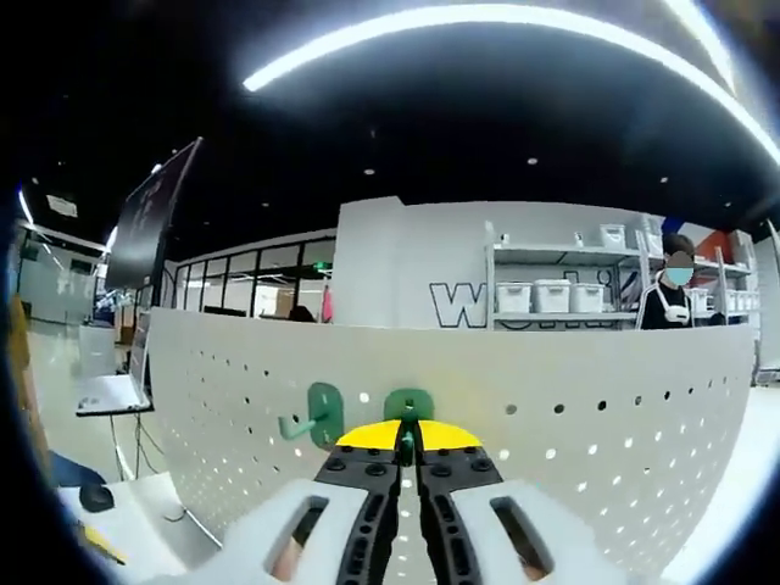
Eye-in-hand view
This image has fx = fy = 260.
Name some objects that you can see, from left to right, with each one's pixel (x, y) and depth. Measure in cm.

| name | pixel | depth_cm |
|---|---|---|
| white storage bin | [512, 297] | 187.3 |
| metal storage shelf | [524, 254] | 204.8 |
| white storage bin | [549, 296] | 178.3 |
| white storage bin | [584, 297] | 169.2 |
| white storage bin | [608, 235] | 172.9 |

